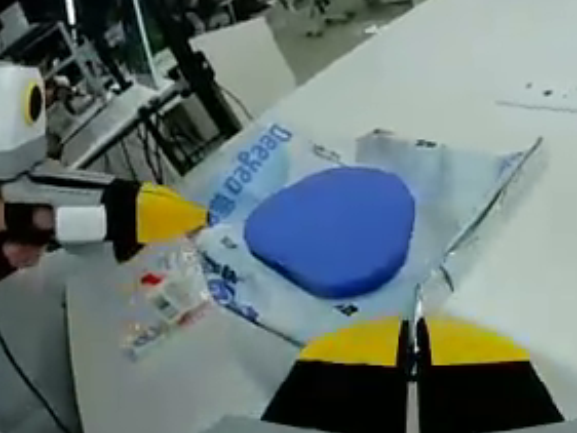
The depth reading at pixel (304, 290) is 18.5 centimeters.
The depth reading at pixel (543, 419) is 6.0 centimeters.
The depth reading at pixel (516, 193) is 31.6 centimeters.
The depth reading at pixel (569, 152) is 30.8 centimeters.
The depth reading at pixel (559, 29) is 46.5 centimeters.
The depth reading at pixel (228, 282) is 22.0 centimeters.
